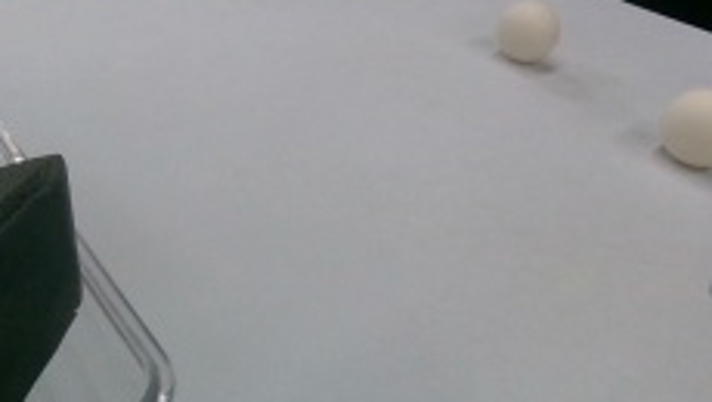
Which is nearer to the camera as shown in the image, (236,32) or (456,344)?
(456,344)

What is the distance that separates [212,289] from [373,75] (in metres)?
0.198

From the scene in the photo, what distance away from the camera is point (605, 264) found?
265mm

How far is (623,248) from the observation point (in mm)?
277

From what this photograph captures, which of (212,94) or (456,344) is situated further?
(212,94)

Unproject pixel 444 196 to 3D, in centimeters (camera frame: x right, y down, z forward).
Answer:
(3.7, -0.2, 28.4)

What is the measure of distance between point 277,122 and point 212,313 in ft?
0.420

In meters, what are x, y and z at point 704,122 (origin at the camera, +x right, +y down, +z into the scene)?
(0.169, -0.039, 0.329)

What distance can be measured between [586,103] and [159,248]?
0.278 m

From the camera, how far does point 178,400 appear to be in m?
0.177

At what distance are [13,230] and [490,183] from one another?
0.831 ft

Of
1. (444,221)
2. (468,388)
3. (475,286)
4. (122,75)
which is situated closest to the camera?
(468,388)

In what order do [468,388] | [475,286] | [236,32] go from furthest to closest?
1. [236,32]
2. [475,286]
3. [468,388]

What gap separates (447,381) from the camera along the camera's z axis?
202mm

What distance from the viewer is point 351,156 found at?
29.8cm

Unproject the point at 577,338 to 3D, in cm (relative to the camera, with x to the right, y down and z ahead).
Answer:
(7.2, 4.5, 22.8)

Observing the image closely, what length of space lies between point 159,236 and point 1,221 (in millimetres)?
167

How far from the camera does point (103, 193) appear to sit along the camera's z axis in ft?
0.793

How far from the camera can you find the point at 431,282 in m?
0.237

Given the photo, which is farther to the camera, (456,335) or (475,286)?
(475,286)

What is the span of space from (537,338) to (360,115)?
14.8 centimetres

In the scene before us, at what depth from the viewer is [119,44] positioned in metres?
0.350

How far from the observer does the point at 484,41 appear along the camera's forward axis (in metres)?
0.459
